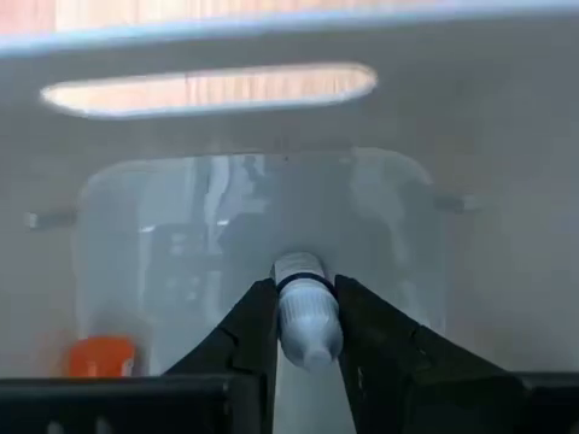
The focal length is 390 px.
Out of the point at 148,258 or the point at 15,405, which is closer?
the point at 15,405

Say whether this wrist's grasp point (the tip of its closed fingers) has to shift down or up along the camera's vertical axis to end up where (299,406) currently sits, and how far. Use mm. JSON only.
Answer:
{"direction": "down", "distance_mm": 43}

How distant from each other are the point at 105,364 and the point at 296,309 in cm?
7.5

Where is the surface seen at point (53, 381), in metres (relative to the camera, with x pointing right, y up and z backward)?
(-0.022, -0.015, -0.034)

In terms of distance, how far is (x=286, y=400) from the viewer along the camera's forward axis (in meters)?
0.130

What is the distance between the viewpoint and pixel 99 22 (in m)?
0.123

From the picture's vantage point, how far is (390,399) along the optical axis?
0.067 meters

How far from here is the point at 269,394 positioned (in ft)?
0.227

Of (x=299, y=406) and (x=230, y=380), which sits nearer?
(x=230, y=380)

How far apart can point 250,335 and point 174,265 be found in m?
0.060

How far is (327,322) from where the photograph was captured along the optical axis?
8.5 centimetres

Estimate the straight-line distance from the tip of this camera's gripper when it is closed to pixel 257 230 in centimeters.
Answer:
2.3

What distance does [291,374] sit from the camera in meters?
0.129

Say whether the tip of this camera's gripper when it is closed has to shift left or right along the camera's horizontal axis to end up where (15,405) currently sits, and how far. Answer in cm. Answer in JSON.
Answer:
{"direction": "left", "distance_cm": 2.9}

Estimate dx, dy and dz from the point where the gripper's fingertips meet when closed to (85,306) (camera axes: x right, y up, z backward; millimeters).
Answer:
(-71, -10, -15)

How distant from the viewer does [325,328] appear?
84 millimetres

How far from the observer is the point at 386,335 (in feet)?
0.238

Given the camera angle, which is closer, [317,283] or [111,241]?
[317,283]

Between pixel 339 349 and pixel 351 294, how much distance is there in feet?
0.044

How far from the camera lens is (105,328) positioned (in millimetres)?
127

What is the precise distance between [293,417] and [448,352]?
8.3 centimetres

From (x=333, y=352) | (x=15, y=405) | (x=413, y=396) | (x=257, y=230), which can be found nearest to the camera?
(x=15, y=405)

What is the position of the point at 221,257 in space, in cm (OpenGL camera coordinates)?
(-2.2, -1.3, -12.3)

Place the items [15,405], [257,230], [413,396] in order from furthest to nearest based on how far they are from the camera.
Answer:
1. [257,230]
2. [413,396]
3. [15,405]

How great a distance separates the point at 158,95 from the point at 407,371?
0.346 ft

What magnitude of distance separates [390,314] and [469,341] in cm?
5.6

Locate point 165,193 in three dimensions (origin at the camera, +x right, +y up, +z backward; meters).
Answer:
(-0.039, 0.007, -0.120)
